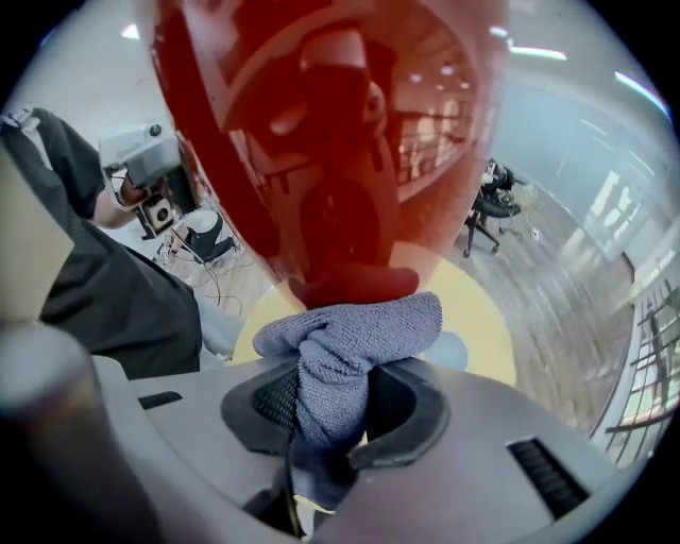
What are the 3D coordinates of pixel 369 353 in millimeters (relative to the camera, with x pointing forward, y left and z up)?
(68, -15, -39)

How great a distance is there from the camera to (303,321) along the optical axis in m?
0.080

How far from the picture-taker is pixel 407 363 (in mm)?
76

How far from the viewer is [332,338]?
0.072 meters

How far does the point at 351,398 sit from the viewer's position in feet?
0.233

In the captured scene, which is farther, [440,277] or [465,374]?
[440,277]

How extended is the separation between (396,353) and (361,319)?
0.024 m

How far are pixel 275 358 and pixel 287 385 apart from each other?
0.017m

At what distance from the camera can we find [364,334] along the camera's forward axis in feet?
0.228

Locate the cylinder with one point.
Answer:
[319,137]

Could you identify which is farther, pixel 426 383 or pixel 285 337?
pixel 285 337

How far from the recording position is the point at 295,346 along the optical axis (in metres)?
0.086

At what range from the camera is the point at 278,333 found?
8.9cm

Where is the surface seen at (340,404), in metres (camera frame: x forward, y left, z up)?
(0.070, -0.002, -0.071)

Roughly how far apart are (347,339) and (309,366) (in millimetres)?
24

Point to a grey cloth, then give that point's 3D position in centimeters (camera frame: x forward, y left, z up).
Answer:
(345, 339), at (7.0, -0.4, -3.2)

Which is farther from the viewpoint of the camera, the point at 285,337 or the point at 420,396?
the point at 285,337

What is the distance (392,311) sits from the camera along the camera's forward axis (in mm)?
74
